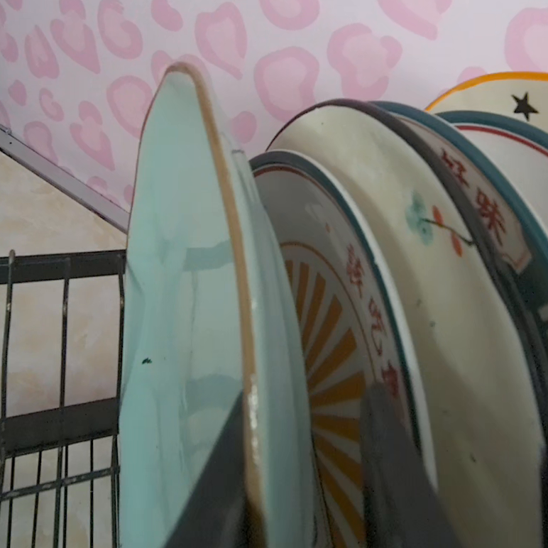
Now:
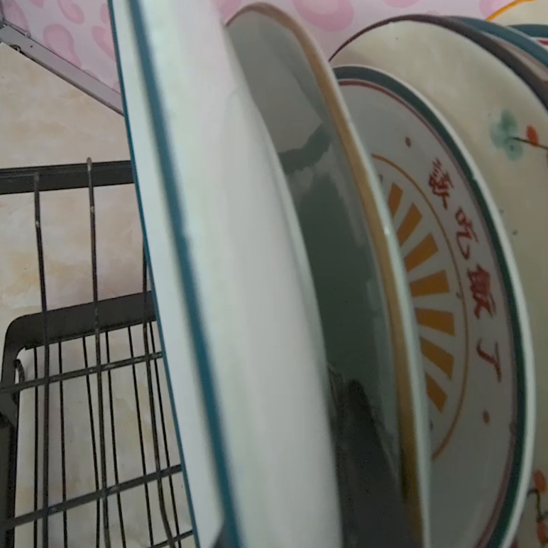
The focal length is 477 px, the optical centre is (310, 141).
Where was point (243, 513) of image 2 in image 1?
moved
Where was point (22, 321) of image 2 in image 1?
out of view
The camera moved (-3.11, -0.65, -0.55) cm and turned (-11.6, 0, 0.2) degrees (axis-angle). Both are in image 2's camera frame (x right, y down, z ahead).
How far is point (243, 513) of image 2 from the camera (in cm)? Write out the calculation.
In image 1: it moved, so can't triangulate
Estimated depth ≈ 5.8 cm
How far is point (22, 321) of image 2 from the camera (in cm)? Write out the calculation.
In image 1: out of view, so can't triangulate
Estimated depth ≈ 34.4 cm
